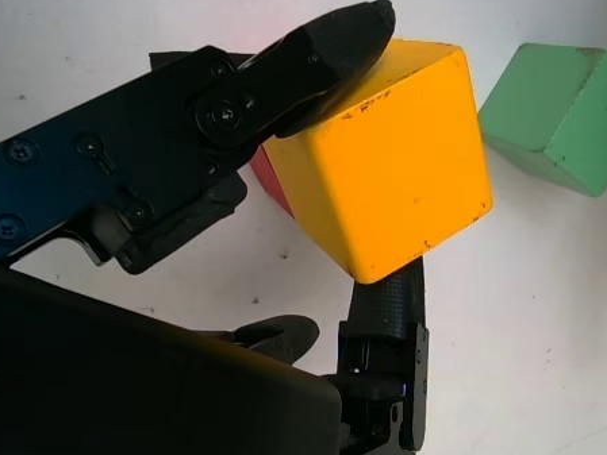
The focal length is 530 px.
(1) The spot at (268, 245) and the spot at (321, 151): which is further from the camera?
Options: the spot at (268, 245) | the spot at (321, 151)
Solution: the spot at (268, 245)
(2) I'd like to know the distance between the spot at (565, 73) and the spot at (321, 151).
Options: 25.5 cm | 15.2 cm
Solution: 15.2 cm
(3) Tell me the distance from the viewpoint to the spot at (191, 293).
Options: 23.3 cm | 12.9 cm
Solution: 23.3 cm
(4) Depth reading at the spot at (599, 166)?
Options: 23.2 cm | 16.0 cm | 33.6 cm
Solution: 23.2 cm
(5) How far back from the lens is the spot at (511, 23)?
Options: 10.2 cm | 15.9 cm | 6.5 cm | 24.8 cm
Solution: 24.8 cm
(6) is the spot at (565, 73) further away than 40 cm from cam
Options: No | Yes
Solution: No
